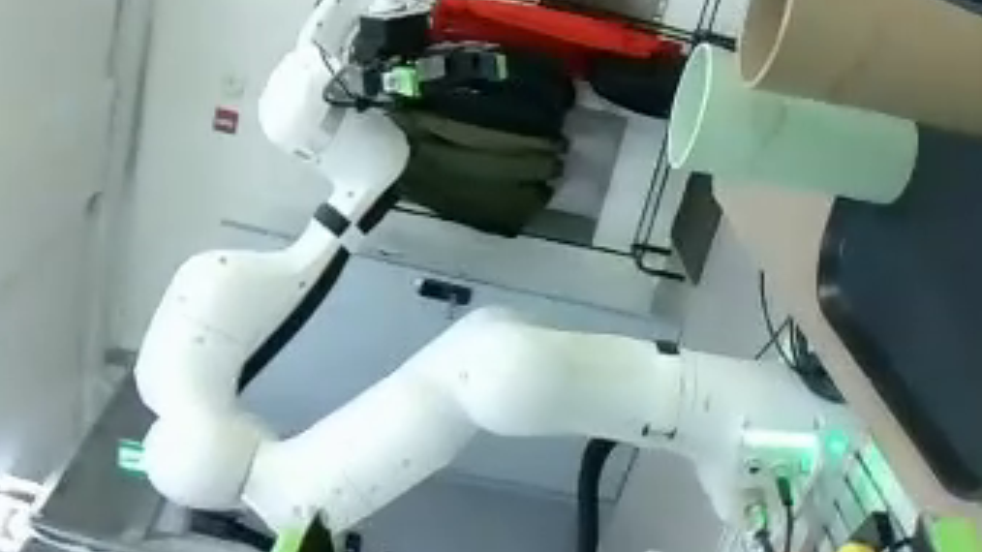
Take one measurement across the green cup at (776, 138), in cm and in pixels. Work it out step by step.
Physical size ≈ 17.0 cm
Edge pixels: (676, 100), (904, 187)
Size in the image = √((904 - 676)² + (187 - 100)²) = 244 px
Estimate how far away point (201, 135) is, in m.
4.425
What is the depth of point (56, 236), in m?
3.813
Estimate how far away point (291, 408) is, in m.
4.363
